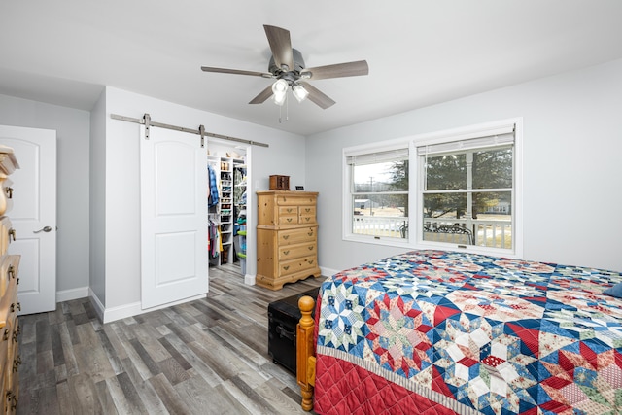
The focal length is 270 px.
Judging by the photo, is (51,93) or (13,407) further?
(51,93)

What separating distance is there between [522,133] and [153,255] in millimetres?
4286

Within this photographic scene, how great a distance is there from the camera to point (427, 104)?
3.35 meters

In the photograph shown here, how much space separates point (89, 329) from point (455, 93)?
4632mm

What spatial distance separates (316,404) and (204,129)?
333 centimetres

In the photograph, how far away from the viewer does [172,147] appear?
328 centimetres

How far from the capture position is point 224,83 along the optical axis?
2736mm

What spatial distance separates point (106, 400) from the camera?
1738 millimetres

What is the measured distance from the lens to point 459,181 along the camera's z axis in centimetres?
334

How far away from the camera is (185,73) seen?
8.34ft

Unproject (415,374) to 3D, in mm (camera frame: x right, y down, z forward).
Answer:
(478, 765, 1220)

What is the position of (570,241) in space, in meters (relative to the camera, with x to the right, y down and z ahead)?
(2.48, 0.32, 2.54)

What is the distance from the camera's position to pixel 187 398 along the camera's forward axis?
175cm

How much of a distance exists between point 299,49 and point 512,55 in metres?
1.80

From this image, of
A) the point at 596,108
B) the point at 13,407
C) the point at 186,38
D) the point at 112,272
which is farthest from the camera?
the point at 112,272

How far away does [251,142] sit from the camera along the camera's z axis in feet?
13.5

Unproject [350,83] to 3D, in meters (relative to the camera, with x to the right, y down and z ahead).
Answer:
(0.41, -1.28, 2.74)

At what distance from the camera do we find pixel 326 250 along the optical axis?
4633 millimetres

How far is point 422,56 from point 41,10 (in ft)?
8.97

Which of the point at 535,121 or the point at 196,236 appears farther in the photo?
the point at 196,236

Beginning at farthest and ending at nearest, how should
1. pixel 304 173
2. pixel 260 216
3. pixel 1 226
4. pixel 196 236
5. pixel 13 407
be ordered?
1. pixel 304 173
2. pixel 260 216
3. pixel 196 236
4. pixel 13 407
5. pixel 1 226

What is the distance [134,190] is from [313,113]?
94.2 inches

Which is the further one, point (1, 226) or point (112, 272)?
point (112, 272)
